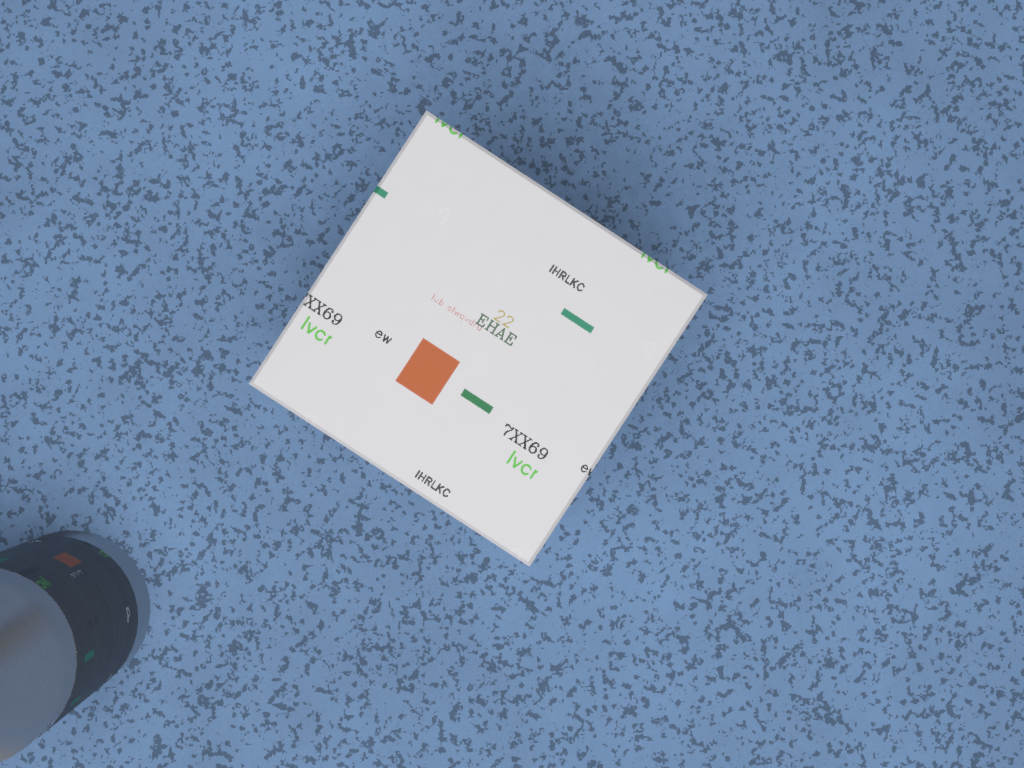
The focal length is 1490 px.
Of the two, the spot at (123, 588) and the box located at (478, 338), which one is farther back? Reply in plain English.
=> The farther one is the spot at (123, 588).
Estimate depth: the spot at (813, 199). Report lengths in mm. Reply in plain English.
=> It's about 443mm away.
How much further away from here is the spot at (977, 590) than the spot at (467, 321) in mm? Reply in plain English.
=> 124mm farther.
